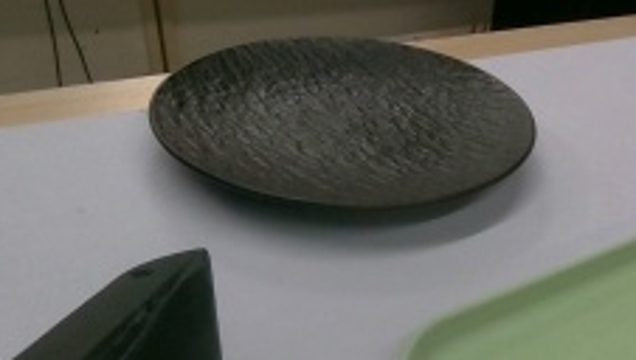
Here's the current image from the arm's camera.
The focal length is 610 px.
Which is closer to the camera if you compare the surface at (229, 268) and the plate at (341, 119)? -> the surface at (229, 268)
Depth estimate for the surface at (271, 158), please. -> 31.9 centimeters
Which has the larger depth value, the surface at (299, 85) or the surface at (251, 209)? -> the surface at (299, 85)
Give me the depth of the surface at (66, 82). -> 145.1 centimeters
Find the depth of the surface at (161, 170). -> 32.4 centimeters
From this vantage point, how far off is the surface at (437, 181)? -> 29.6 centimeters
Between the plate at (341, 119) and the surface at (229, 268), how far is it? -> 13.9 centimeters
